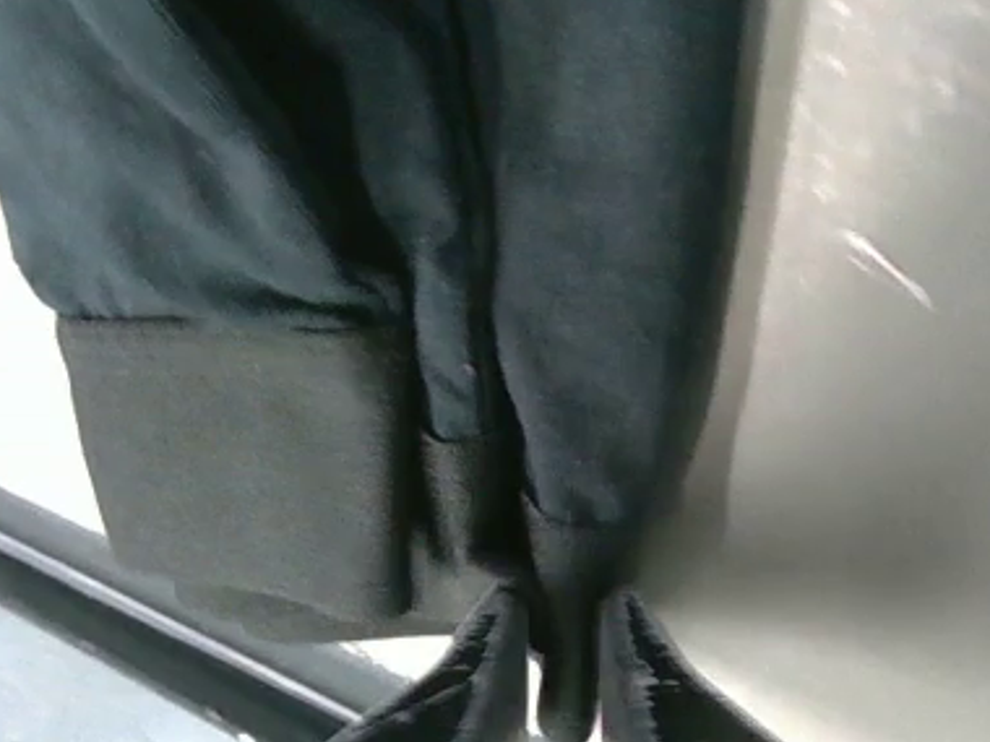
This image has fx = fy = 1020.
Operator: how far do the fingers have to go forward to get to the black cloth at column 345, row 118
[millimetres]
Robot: 26
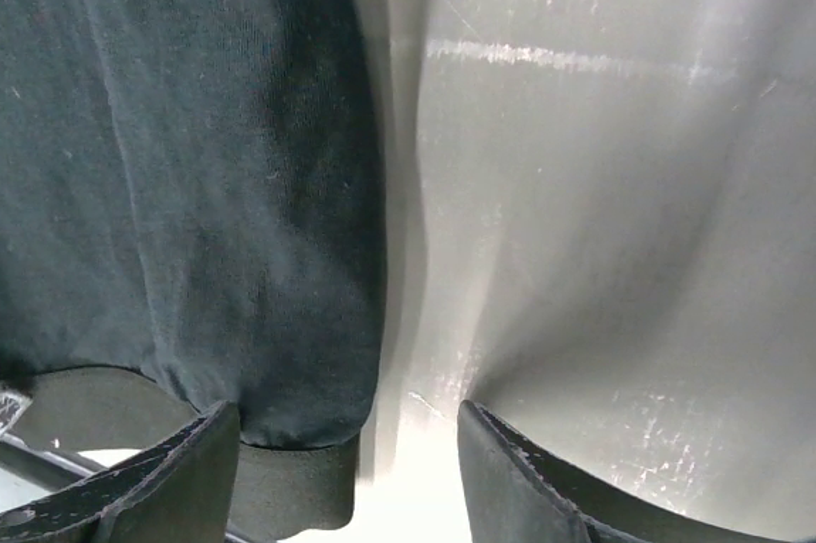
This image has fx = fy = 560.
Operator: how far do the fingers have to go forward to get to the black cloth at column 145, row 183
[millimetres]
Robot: 45
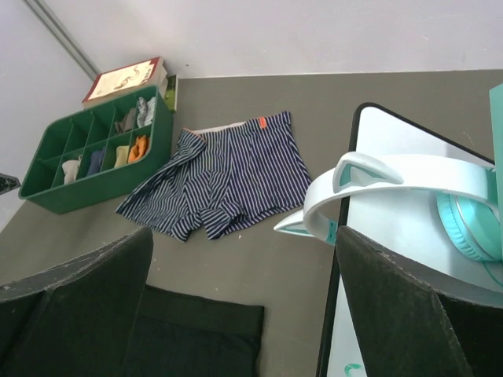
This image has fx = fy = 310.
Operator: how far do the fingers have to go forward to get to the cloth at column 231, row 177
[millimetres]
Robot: 306
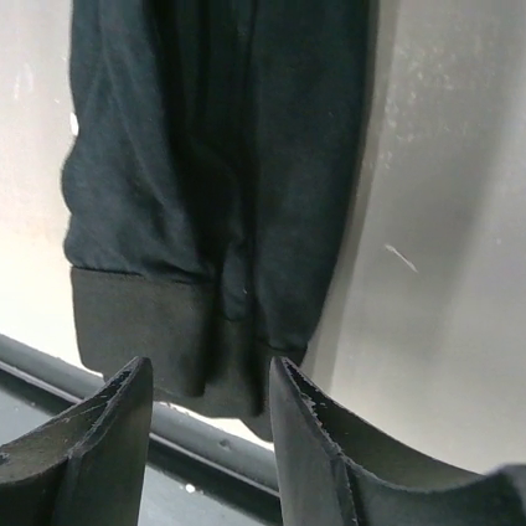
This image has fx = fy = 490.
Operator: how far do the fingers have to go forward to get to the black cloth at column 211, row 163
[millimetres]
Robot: 46
